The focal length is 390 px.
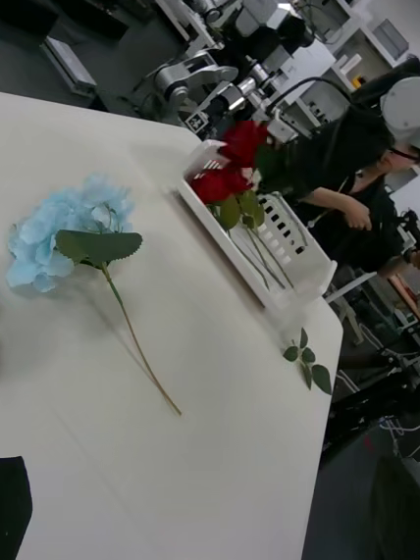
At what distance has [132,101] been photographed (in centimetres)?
290.6

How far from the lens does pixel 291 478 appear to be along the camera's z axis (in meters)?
0.524

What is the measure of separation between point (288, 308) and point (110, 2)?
3.969m

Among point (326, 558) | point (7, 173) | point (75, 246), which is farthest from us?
point (326, 558)

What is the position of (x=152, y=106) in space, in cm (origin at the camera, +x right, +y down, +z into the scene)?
(-34.6, -104.7, 229.5)

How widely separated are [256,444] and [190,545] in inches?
7.02

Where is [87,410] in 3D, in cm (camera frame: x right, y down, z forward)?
(-11.5, 12.3, 35.8)

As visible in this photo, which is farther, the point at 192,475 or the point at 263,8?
the point at 263,8

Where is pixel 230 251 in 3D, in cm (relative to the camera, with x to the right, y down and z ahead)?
(3.9, -5.6, 75.3)

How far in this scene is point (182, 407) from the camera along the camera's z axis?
1.479 ft

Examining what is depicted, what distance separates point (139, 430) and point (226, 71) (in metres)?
2.177

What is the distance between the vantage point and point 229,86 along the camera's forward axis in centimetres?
204.4

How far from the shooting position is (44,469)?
30.0 centimetres

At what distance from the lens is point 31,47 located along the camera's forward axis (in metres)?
2.329

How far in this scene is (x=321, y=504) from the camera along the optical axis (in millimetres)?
1924

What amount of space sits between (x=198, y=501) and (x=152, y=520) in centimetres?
6.3

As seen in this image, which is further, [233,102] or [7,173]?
[233,102]

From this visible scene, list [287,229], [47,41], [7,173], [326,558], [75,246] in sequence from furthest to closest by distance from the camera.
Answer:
[47,41], [326,558], [287,229], [7,173], [75,246]

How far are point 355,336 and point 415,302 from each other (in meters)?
0.835

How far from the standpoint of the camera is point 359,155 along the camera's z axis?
0.571 metres

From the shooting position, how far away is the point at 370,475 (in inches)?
97.80

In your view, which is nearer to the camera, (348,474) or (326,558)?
(326,558)

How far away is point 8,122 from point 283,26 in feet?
6.256
